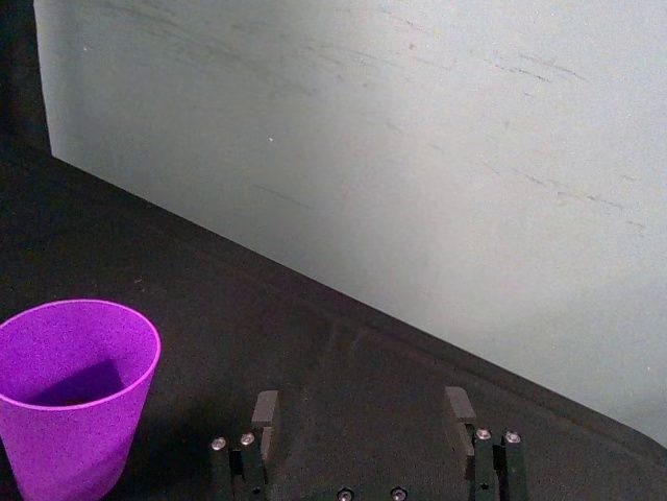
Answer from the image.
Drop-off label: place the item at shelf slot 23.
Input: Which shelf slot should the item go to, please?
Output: Shelf slot 23.
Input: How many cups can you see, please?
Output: Just one cup.
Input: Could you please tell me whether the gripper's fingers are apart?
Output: Yes, the gripper's two fingers are apart.
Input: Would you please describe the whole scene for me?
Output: A purple cup stands on a black surface at the lower left, with a pale, scuffed panel rising behind it. The two dark fingers of a gripper reach in from the bottom edge, with nothing between them.
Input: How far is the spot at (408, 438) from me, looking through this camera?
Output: ~29.1 cm
